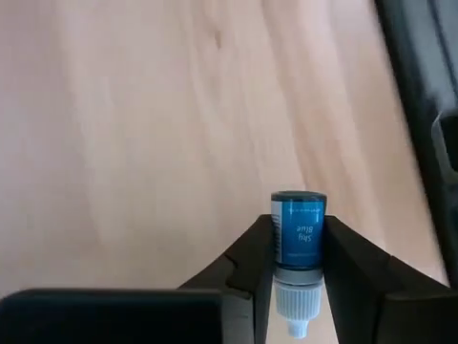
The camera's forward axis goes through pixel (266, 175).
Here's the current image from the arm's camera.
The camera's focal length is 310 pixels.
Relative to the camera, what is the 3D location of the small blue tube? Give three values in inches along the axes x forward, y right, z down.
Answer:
(3.5, 0.4, 0.4)
